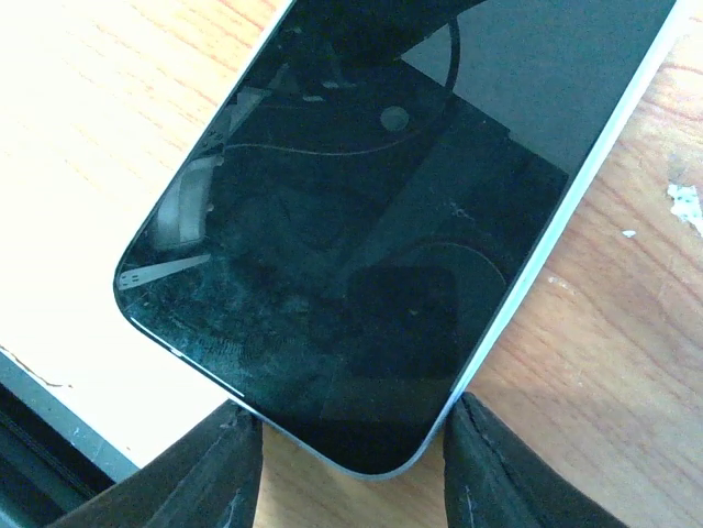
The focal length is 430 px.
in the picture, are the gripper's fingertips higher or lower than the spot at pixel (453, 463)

Higher

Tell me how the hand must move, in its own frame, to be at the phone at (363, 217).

Right 1 mm, then up 38 mm, then forward 20 mm

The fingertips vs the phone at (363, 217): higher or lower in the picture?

Lower

